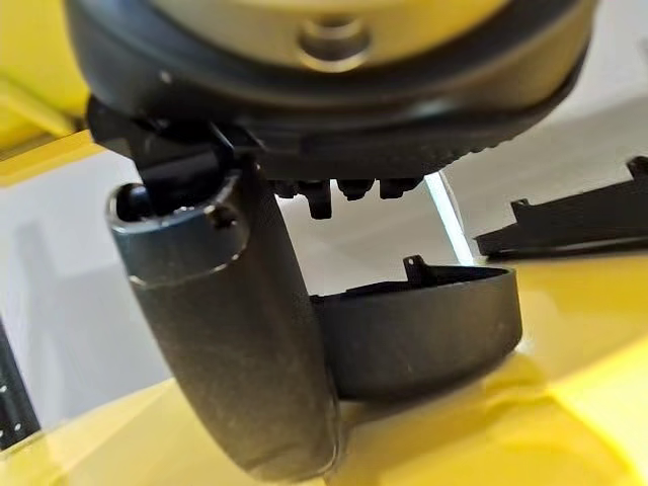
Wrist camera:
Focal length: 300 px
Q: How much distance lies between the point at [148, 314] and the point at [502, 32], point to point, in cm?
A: Around 7.8 cm.
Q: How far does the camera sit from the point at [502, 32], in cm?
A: 4.5 cm, roughly.
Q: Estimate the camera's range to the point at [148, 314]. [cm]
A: Close to 6.1 cm.
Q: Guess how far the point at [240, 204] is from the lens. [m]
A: It's 0.058 m away.
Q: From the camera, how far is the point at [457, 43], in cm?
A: Estimated at 4.8 cm.
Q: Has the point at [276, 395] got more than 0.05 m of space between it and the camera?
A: yes
